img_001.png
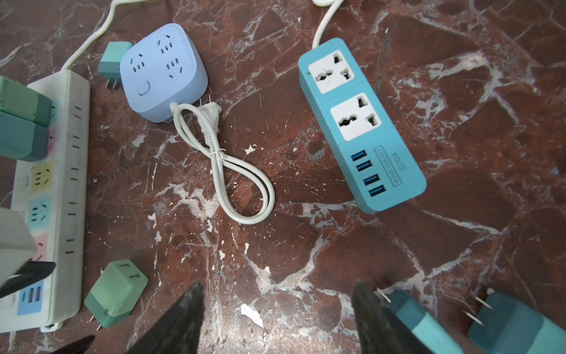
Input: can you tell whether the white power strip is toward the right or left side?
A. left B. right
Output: A
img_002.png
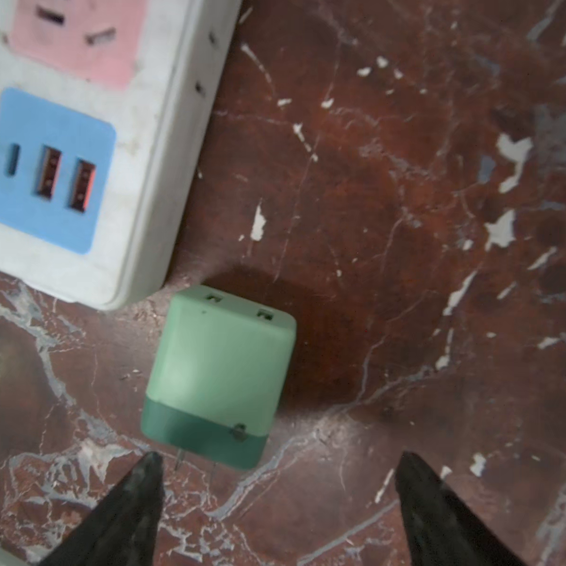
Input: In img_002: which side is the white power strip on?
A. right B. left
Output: B
